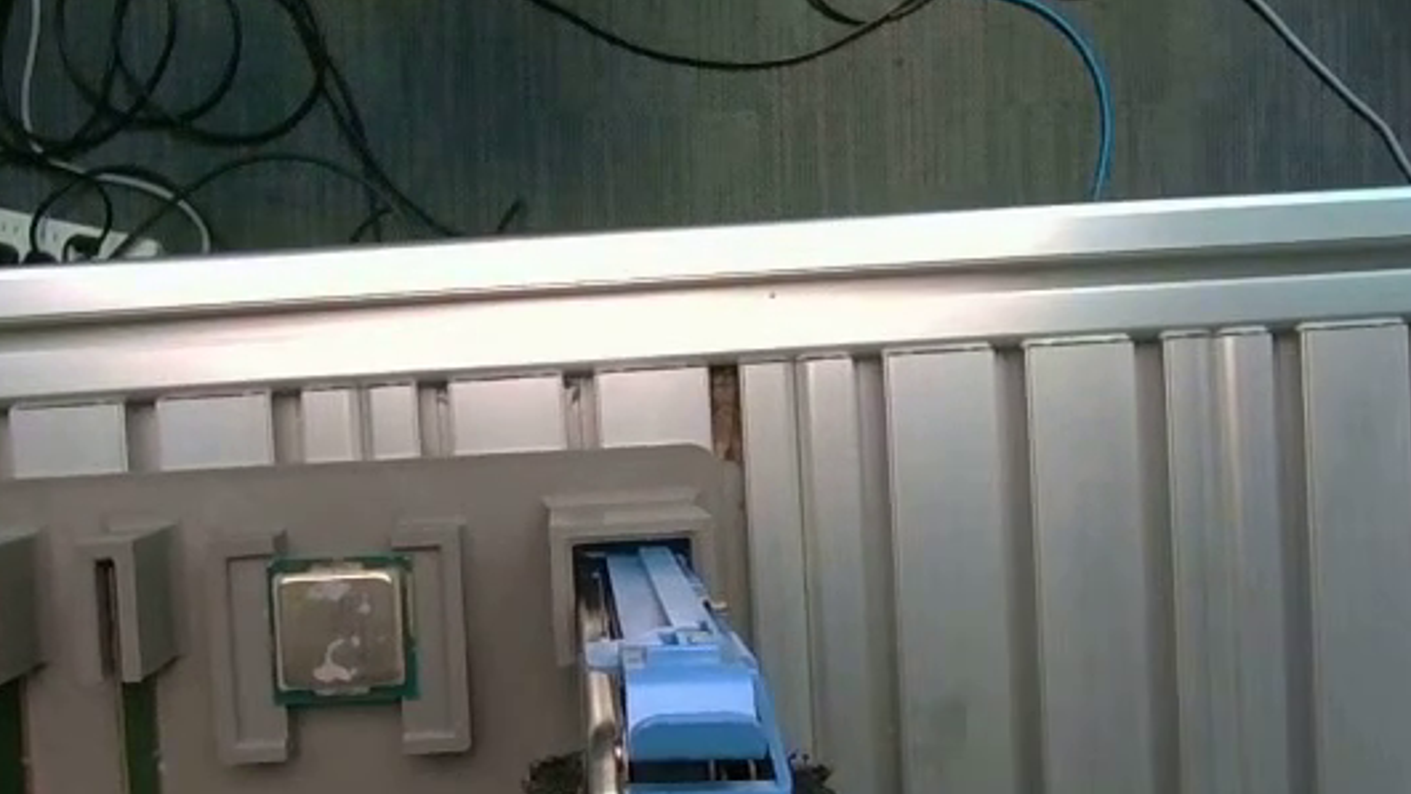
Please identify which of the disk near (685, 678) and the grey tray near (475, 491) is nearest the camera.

the disk

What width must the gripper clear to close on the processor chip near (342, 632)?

3.5 cm

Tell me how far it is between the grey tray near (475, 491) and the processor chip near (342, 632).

5.0 cm

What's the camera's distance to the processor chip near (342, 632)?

26.8 cm

